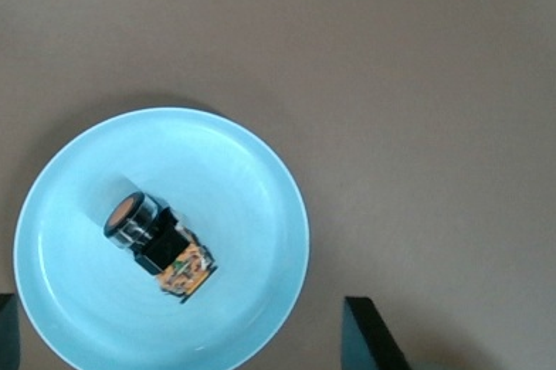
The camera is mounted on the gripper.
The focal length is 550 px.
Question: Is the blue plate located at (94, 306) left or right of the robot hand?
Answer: left

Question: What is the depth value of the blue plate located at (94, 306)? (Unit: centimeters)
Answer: ~36 cm

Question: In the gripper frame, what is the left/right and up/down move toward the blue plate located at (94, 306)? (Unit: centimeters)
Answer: 7 cm left / 8 cm down

